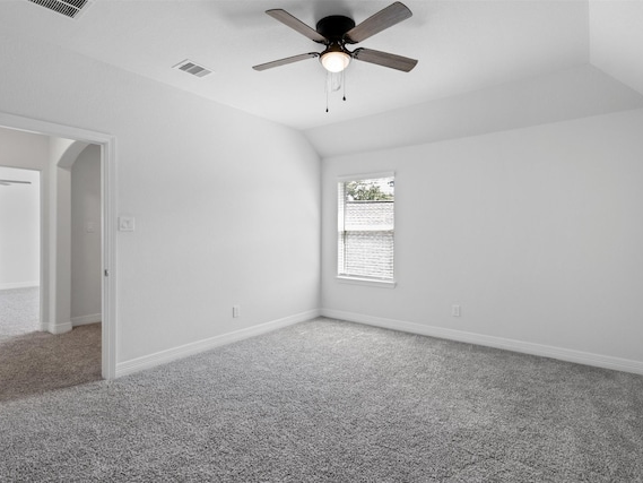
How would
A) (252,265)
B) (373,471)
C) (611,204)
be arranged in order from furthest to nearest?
(252,265) > (611,204) > (373,471)

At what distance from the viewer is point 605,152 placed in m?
3.63

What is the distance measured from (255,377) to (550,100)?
373cm

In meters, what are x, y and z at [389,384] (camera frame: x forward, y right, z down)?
(3.21, 0.56, 1.19)

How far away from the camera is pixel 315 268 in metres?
5.62

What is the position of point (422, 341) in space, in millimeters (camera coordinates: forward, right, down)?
(4469, 1164, 1154)

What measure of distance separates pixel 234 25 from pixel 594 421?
3624 millimetres

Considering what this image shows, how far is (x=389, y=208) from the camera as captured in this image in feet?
16.9

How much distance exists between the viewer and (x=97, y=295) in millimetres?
5257

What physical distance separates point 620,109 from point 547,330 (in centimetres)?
218

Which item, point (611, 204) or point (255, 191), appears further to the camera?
point (255, 191)

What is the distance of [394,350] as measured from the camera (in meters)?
4.12

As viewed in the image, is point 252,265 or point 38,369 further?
point 252,265

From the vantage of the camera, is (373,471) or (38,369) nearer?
(373,471)

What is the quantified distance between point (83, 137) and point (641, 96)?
15.5 feet

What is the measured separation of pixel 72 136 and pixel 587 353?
16.4ft

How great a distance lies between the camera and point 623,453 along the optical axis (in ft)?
7.33

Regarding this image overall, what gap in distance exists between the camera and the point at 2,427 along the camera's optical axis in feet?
7.99

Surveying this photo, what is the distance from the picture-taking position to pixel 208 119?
4083 millimetres

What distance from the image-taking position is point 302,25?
89.1 inches

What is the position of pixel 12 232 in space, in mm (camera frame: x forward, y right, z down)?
(8668, -7087, -207)

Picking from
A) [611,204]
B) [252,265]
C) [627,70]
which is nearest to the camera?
[627,70]

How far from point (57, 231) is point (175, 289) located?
2238mm
